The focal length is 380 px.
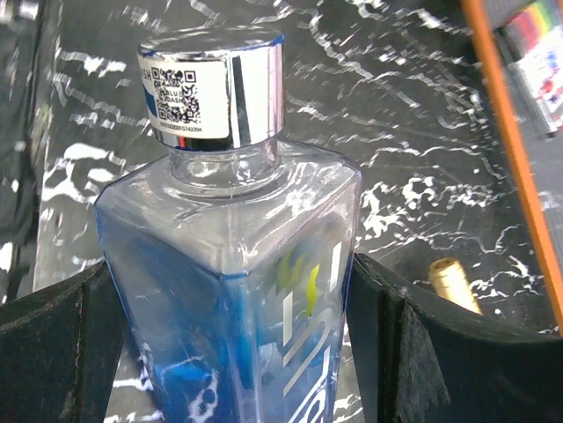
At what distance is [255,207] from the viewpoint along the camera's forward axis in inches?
3.69

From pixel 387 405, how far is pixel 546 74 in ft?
1.584

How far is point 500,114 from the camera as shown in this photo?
16.54 inches

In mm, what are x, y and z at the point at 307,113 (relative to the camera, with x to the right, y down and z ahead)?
(22, -86, 337)

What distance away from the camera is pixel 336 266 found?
0.120 m

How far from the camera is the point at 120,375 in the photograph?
25.4cm

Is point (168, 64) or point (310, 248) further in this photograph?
point (310, 248)

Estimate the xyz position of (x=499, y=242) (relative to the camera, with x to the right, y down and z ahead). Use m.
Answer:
(0.242, 0.035, 0.434)

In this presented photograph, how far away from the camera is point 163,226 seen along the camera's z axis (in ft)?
0.286

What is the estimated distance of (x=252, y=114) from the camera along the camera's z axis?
8.5 cm

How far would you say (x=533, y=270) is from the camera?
456 mm

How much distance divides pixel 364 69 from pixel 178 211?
12.90 inches

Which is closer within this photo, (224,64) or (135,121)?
(224,64)

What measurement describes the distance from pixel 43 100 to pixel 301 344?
0.790 feet

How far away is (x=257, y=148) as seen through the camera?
9.2 centimetres

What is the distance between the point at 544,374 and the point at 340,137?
313 millimetres

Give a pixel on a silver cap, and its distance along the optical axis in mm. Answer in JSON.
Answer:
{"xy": [209, 88], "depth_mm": 79}

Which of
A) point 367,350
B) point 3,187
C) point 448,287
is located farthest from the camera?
point 448,287

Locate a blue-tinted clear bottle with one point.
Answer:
[231, 265]
